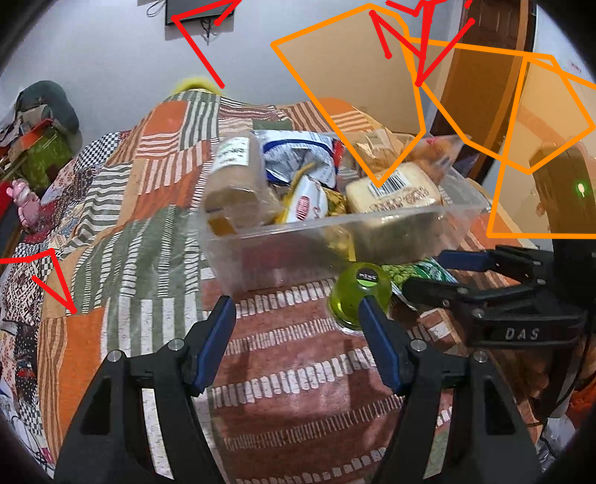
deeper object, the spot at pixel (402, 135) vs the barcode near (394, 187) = the spot at pixel (402, 135)
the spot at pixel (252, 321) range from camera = 17 centimeters
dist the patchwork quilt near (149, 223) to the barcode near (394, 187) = 26 centimeters
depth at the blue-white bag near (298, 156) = 20 centimeters
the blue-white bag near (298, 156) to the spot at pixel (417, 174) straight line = 11 centimeters
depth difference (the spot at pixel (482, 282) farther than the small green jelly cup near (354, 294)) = 3 centimeters
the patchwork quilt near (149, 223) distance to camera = 23 centimeters
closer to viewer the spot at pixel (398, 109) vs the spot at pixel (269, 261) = the spot at pixel (269, 261)
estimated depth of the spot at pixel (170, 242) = 22 centimeters
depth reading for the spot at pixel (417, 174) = 17 centimeters
